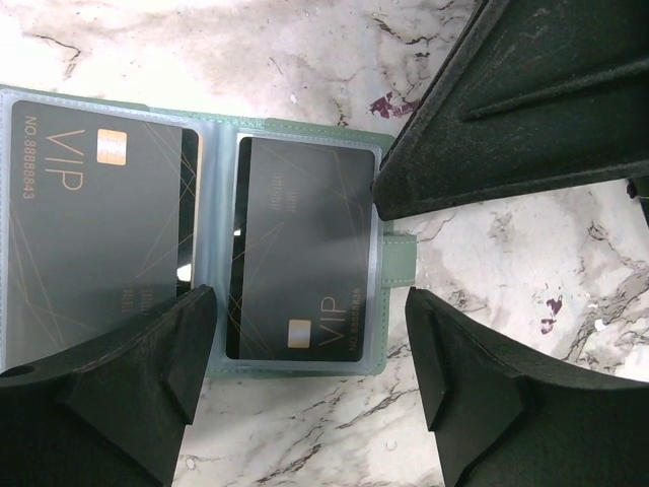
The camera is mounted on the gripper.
Prompt: Determine where the dark VIP card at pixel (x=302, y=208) lies with respect to the gripper's fingertips, reporting x, y, z in inches with camera axes x right, y down, z forward.
Response: -0.1, -1.4, 0.3

